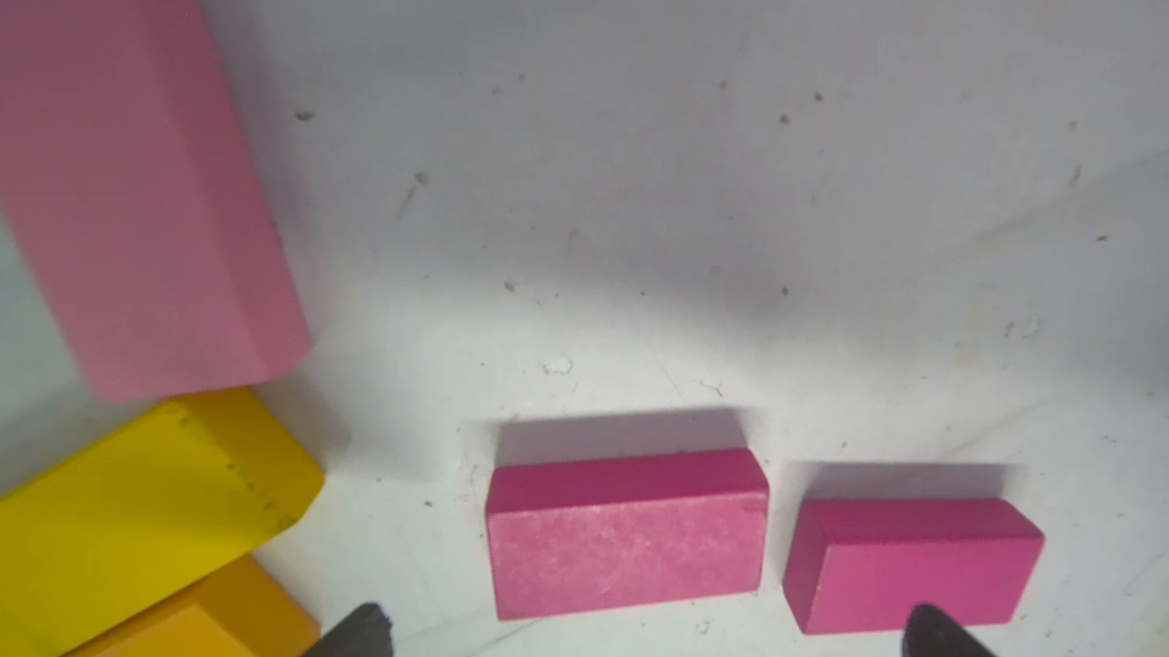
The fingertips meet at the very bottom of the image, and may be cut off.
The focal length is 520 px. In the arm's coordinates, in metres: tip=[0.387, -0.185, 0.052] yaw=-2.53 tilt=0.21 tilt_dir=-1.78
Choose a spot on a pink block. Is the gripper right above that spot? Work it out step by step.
Pink block: pixel (113, 167)
Spot straight below the gripper: (640, 558)
Error right in the picture: about -0.076 m
Error up in the picture: about 0.076 m
Picture right, in the arm's axes = (cos(yaw), sin(yaw)) = (cos(-2.53), sin(-2.53)) = (-0.819, -0.574)
Picture up, in the arm's axes = (-sin(yaw), cos(yaw)) = (0.574, -0.819)
Move = error right * picture right + error up * picture up = -0.076 * (-0.819, -0.574) + 0.076 * (0.574, -0.819) = (0.106, -0.019) m
Goal = tip + move = (0.387, -0.185) + (0.106, -0.019) = (0.493, -0.204) m
Length of the move = sqrt(0.106^2 + (-0.019)^2) = 0.108 m
Lined up (within 0.02 m)? 0.108 >= 0.02, so no
